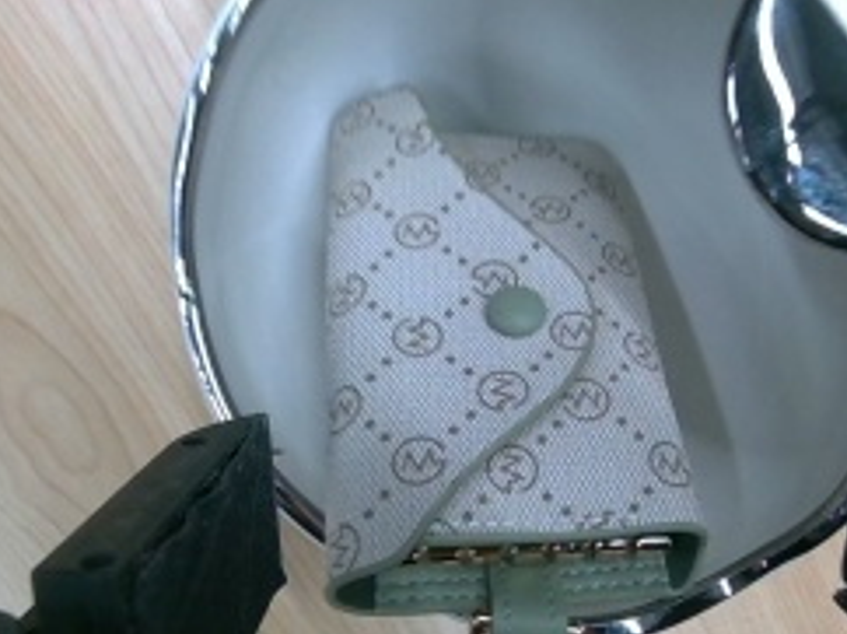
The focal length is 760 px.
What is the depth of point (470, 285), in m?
0.135
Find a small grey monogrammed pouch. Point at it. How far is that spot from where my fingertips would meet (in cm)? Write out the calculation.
Where the fingertips would meet: at (556, 453), depth ≈ 11.2 cm
Small grey monogrammed pouch: at (505, 422), depth ≈ 12.2 cm
Forward = object depth - fingertip depth = 12.2 - 11.2 = 1.0 cm
Right of the fingertips ≈ -0.7 cm
Down from the fingertips ≈ -0.4 cm
Straight-line distance = √(forward² + right² + down²) = √(1.0² + (-0.7)² + (-0.4)²) = 1.3 cm
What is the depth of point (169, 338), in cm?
19.3
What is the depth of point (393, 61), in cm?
15.8
